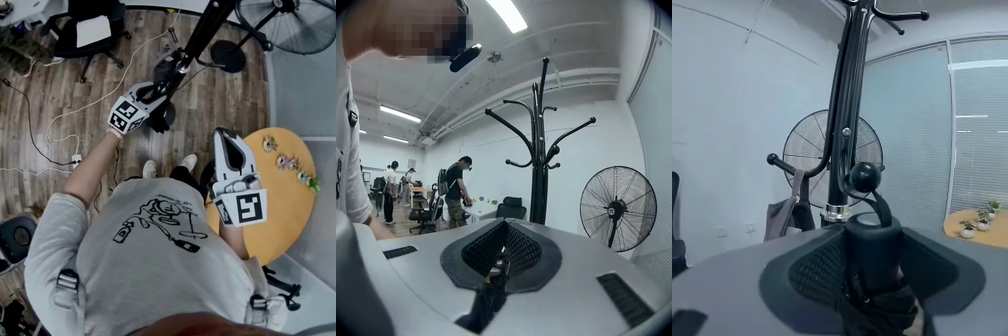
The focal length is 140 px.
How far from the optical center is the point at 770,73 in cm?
121.8

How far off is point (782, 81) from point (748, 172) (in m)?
0.918

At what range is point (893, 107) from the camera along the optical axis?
1.410 m

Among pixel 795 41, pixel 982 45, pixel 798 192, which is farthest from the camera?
pixel 795 41

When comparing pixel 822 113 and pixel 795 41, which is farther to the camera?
pixel 795 41

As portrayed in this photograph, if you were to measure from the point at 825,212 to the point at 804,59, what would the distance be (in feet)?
5.889

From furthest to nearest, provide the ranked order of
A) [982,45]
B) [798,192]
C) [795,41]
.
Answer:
[795,41] > [982,45] > [798,192]

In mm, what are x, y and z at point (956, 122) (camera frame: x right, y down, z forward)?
(1004, -399, 969)

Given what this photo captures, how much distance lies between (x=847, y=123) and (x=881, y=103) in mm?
1529

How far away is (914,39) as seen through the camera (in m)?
1.173

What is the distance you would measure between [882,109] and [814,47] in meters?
1.151

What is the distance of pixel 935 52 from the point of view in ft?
3.390

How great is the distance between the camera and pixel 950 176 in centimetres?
102.5

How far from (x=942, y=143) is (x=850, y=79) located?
4.080ft

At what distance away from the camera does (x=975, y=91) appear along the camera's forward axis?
821 millimetres

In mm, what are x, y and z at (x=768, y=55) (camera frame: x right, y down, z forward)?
(-742, -1059, 1159)

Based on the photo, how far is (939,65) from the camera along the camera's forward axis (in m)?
1.027

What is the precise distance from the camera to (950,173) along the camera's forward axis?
1028 mm

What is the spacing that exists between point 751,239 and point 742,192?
44.7 centimetres

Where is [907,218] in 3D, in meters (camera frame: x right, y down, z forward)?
(0.670, 0.537, 1.333)

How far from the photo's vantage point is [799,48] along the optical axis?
1.355 metres

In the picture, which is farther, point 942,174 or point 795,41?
point 795,41

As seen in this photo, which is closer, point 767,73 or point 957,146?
point 957,146
